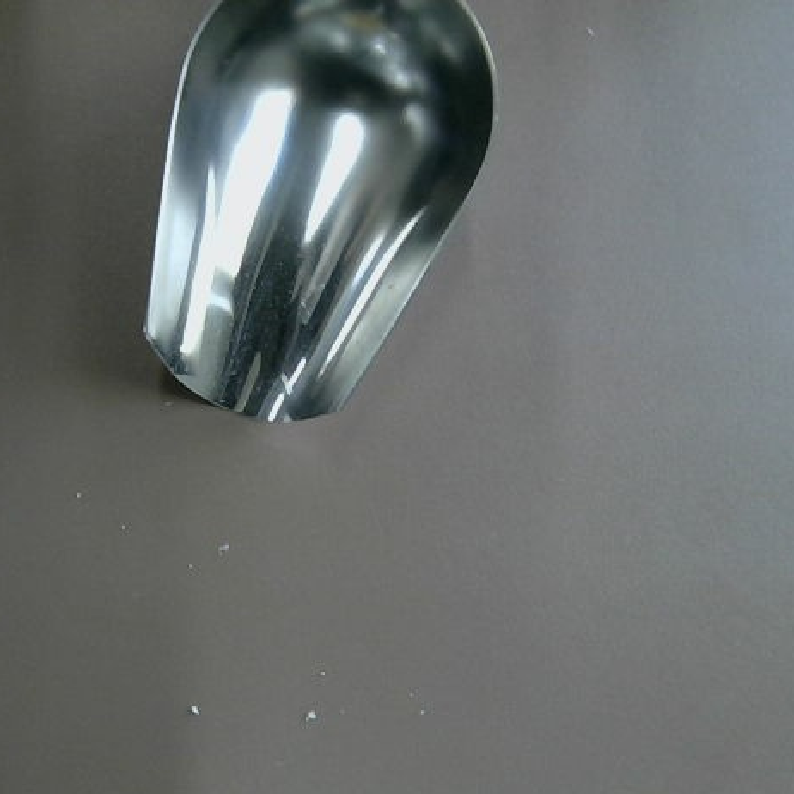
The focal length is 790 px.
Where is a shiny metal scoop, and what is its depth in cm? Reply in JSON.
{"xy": [335, 119], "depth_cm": 26.1}
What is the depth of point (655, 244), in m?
0.29
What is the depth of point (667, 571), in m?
0.28
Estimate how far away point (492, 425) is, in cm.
28.1
